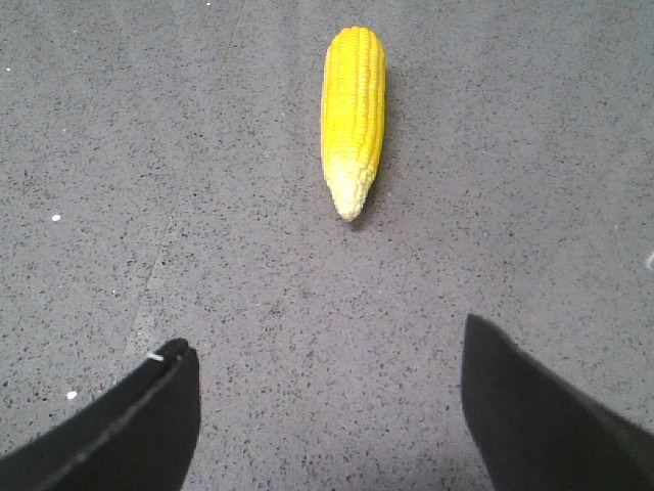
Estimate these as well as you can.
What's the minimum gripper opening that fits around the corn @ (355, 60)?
around 0.04 metres
